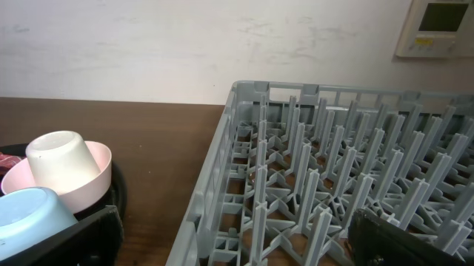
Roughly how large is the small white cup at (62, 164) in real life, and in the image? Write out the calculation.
True span ≈ 7.7 cm
Opposite edges: (49, 133), (73, 190)
Span in the image = √((73 − 49)² + (190 − 133)²) = 62 px
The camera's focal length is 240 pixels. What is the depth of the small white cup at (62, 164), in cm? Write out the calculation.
Distance from the camera = focal length × true span / span in the image = 240 × 7.7 / 62 = 29.8 cm
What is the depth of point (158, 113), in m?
0.574
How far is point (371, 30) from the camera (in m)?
0.521
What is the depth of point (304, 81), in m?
0.584
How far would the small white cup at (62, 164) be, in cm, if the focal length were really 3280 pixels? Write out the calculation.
Distance from the camera = focal length × true span / span in the image = 3280 × 7.7 / 62 = 407.4 cm
